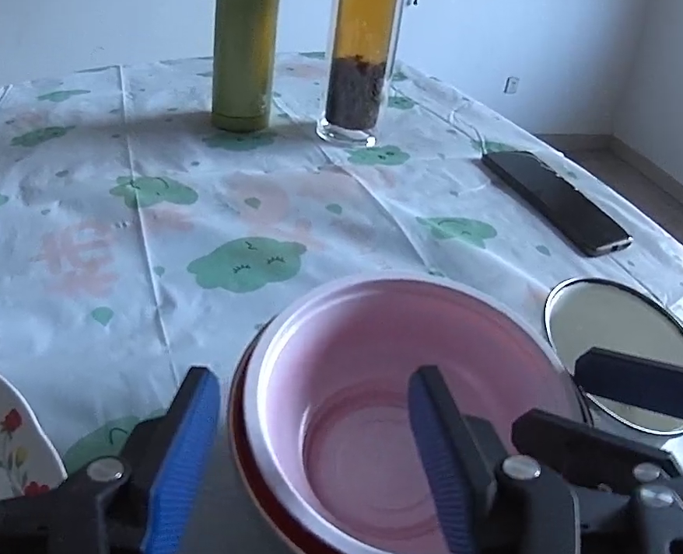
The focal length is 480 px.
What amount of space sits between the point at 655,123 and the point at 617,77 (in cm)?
41.1

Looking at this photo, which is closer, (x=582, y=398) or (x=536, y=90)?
(x=582, y=398)

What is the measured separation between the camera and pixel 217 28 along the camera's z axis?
0.38m

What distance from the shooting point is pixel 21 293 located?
0.23 meters

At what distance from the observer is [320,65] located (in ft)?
2.11

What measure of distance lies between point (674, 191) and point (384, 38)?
3.11m

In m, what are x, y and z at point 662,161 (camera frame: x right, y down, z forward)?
(2.187, -0.751, 2.621)

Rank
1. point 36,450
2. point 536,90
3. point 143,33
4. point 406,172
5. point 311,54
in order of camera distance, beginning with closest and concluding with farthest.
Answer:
point 36,450 < point 406,172 < point 311,54 < point 143,33 < point 536,90

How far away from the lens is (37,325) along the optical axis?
21.7cm

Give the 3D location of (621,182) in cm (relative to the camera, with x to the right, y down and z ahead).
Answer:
(174.8, -56.7, 255.2)

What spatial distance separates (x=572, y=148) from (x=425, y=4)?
1.54 metres

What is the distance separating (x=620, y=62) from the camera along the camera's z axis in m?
2.51

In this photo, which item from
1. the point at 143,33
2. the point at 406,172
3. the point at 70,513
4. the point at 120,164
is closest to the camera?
the point at 70,513

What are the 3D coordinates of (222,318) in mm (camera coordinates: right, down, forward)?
(-63, 23, 247)

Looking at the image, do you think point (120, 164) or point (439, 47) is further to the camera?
point (439, 47)

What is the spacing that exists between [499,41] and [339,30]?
83.71 inches

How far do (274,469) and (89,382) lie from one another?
0.418 feet

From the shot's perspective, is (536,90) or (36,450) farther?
(536,90)

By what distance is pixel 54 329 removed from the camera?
0.714ft

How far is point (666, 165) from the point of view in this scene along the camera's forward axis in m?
2.60

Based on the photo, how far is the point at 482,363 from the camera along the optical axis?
0.609 ft

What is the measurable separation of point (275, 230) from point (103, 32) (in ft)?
5.03

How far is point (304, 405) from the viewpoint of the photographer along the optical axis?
17.7 cm
